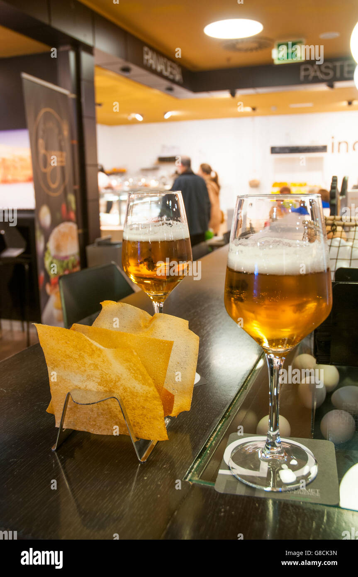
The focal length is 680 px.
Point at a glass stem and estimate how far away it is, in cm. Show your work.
Pixel: (273, 408)
Edges: (271, 457), (273, 355)
Apparent span = sqrt((273 - 271)^2 + (457 - 355)^2) = 102 px
Actual span ≈ 8.3 cm
Depth = focal length * actual span / apparent span = 680 * 8.3 / 102 = 55.3 cm
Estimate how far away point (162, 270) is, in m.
0.72
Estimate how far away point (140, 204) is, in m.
0.71
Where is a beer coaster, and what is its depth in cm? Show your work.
Pixel: (306, 495)
Edges: (216, 477), (337, 475)
Apparent span = sqrt((337 - 216)^2 + (477 - 475)^2) = 121 px
Actual span ≈ 9.2 cm
Depth = focal length * actual span / apparent span = 680 * 9.2 / 121 = 51.7 cm
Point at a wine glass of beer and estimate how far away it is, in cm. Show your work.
Pixel: (278, 316)
Edges: (273, 489), (280, 196)
Apparent span = sqrt((280 - 273)^2 + (489 - 196)^2) = 293 px
Actual span ≈ 22.8 cm
Depth = focal length * actual span / apparent span = 680 * 22.8 / 293 = 52.9 cm
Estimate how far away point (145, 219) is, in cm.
71.6
